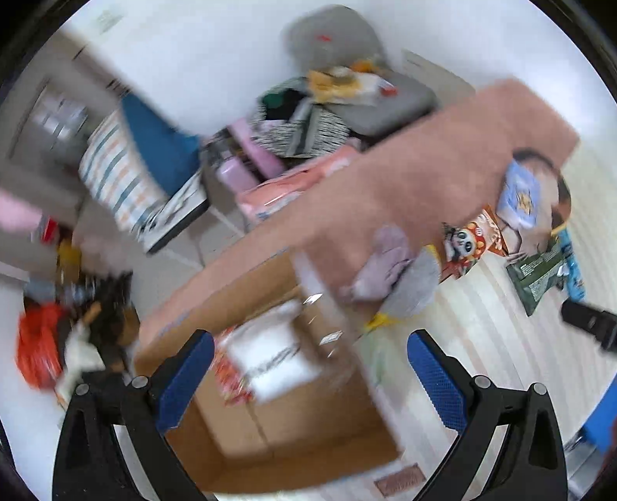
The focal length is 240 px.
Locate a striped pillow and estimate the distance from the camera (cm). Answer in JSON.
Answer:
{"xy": [117, 173], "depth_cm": 74.4}

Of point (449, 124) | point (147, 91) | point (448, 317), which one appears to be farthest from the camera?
point (147, 91)

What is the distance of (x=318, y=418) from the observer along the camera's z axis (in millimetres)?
280

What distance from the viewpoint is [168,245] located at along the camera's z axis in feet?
5.019

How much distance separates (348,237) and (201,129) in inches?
37.30

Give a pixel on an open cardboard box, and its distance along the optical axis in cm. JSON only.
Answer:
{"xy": [292, 437], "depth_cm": 27.9}

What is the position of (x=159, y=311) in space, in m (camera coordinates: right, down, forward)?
(-0.326, 0.129, 0.432)

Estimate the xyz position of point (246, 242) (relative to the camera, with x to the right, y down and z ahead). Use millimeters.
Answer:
(-109, -14, 411)

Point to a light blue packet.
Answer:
(518, 195)

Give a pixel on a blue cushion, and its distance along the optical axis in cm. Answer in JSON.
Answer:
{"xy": [159, 145], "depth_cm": 77.3}

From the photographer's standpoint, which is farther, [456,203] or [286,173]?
[286,173]

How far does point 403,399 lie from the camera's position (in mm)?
261

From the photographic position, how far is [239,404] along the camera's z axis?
12.66 inches

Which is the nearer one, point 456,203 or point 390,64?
point 456,203

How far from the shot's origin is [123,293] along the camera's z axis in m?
1.476

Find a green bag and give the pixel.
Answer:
(541,273)

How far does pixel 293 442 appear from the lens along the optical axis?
0.274 m

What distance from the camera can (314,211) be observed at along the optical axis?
15.29 inches

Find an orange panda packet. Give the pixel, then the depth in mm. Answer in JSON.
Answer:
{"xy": [467, 246], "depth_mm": 274}

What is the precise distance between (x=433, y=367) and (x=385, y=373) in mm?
242

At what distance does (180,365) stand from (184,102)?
41.98 inches

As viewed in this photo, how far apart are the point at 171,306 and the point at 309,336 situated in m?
0.306

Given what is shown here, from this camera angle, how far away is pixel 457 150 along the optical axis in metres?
0.342
